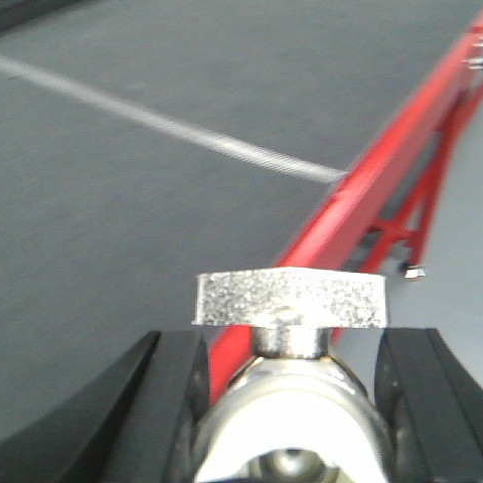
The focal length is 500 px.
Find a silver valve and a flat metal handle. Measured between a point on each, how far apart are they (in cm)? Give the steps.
Silver valve: pixel (291, 413), depth: about 9.5 cm
Flat metal handle: pixel (291, 298), depth: about 11.4 cm
Offset in the image plane: about 1.9 cm
Depth offset = 11.4 - 9.5 = 1.9 cm
Straight-line distance = sqrt(offset in the image plane^2 + depth offset^2) = sqrt(1.9^2 + 1.9^2) = 2.7 cm
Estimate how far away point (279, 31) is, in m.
1.009
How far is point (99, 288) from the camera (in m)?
0.495
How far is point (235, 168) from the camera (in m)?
0.659
